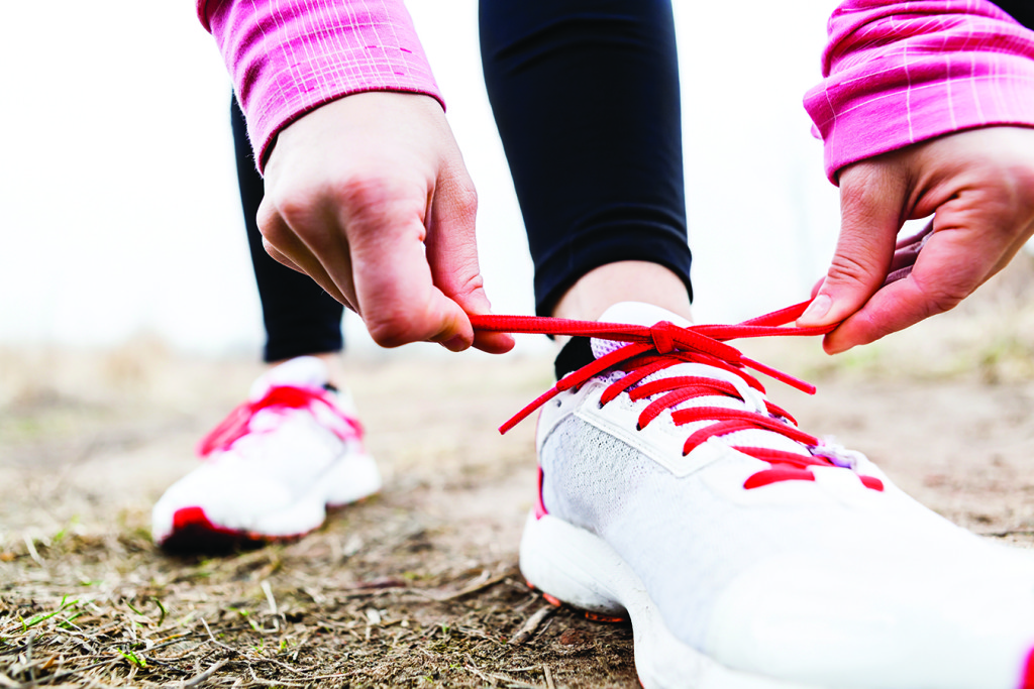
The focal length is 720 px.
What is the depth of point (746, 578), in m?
0.269
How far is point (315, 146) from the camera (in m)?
0.280
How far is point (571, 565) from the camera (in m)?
0.376
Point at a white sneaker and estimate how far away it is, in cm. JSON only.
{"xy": [270, 466], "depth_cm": 56.0}
